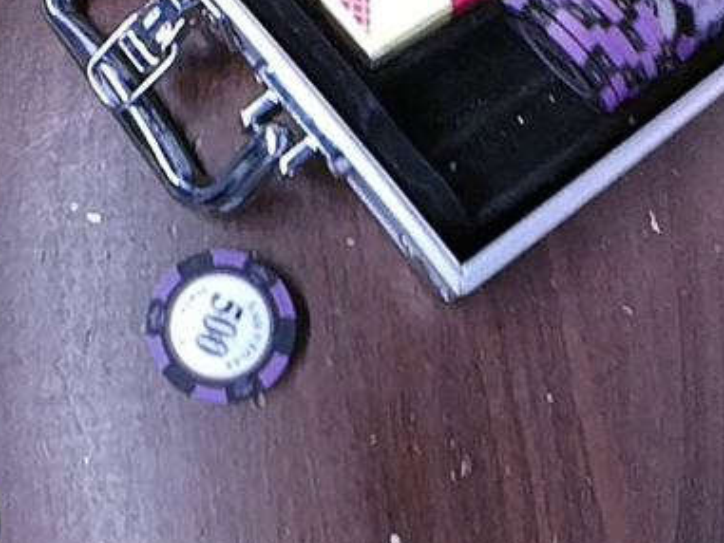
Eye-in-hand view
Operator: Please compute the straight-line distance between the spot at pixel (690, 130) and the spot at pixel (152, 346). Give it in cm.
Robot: 17cm
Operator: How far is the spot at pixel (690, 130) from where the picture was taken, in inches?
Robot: 7in
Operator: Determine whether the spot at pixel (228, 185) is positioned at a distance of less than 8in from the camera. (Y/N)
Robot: Y
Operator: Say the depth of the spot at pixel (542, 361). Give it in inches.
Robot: 7in
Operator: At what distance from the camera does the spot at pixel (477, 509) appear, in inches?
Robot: 7in
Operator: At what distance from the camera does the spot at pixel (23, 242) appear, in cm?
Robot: 17cm
